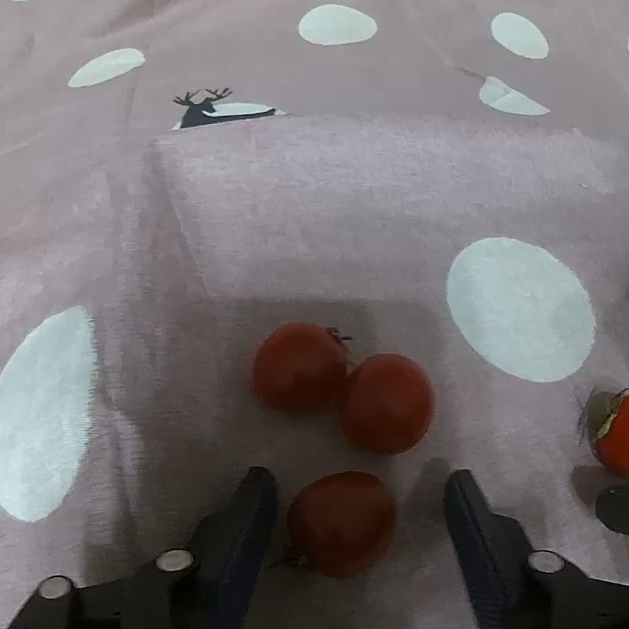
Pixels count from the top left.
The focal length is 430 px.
What's the red tomato seen at (386, 403)'s width? Tell me briefly. I'd say 2.8 centimeters.
